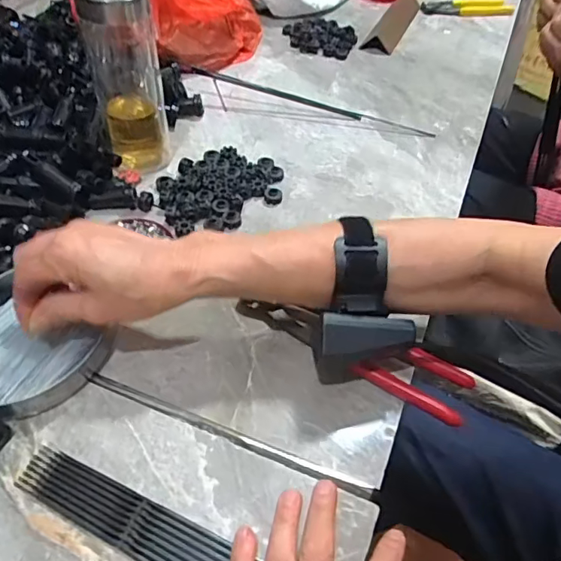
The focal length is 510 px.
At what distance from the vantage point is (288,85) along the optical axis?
709 mm

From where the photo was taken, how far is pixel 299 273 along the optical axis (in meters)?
0.35

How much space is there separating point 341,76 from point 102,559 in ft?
2.10

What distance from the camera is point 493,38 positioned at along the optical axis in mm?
803

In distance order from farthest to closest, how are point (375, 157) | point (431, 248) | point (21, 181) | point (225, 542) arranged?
point (375, 157) > point (21, 181) > point (431, 248) > point (225, 542)

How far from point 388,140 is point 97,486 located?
48.4 cm

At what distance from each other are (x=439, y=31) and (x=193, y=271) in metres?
0.69

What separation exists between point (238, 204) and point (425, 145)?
10.03 inches

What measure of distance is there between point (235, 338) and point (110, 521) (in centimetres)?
16.1

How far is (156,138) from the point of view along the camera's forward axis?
0.57 metres

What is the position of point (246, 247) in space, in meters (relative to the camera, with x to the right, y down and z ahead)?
(-0.023, -0.022, 0.352)

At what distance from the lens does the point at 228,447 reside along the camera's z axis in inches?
14.07

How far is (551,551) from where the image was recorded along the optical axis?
0.45 metres

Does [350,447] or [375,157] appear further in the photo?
[375,157]

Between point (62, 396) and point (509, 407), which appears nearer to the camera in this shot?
point (62, 396)

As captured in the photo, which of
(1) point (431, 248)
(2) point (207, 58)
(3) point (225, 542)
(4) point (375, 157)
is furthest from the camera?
(2) point (207, 58)

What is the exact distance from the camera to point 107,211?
0.51m

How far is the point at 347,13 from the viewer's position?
87.8cm

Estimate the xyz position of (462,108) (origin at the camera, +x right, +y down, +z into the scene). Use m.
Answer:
(0.235, -0.223, 0.660)

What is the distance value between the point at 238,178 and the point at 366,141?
0.18 m

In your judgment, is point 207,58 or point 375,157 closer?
point 375,157

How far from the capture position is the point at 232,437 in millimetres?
362

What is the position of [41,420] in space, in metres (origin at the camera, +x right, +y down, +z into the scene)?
(-0.168, 0.099, 0.364)
